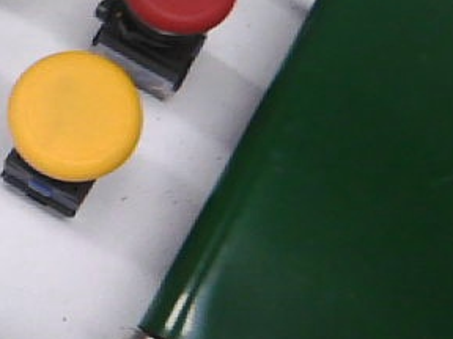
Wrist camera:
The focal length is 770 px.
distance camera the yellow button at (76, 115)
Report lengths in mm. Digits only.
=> 216
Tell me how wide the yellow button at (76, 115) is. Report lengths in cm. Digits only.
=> 3.6
